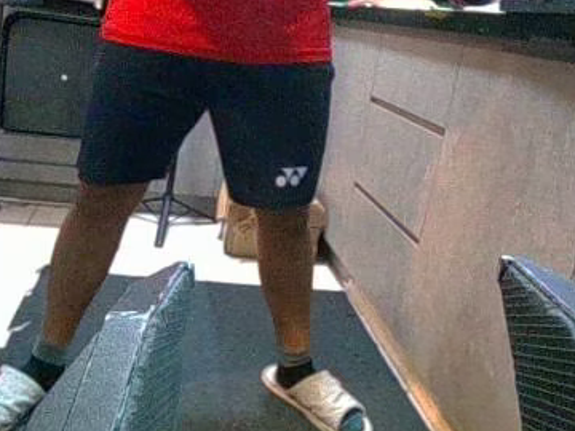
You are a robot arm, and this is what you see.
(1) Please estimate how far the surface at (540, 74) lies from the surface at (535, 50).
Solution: 2.2 inches.
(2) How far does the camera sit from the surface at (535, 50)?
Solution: 43.8 inches.
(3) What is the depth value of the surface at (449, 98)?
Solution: 54.0 inches.
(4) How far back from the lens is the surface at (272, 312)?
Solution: 51.3 inches.
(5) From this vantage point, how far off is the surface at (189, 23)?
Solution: 38.6 inches.
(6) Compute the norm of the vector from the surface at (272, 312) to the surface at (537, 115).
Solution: 24.0 inches.
